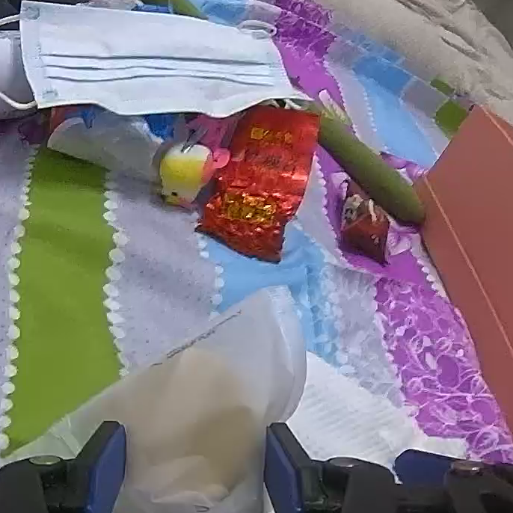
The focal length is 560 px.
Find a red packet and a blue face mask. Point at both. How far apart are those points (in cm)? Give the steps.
Red packet: pixel (261, 185), depth ≈ 33.8 cm
Blue face mask: pixel (131, 63), depth ≈ 32.2 cm
Difference across the image ≈ 10.9 cm
Depth difference = 33.8 − 32.2 = 1.6 cm
Straight-line distance = √(difference across the image² + depth difference²) = √(10.9² + 1.6²) = 11.0 cm
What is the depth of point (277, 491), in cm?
11.7
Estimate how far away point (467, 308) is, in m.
0.383
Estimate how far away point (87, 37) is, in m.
0.317
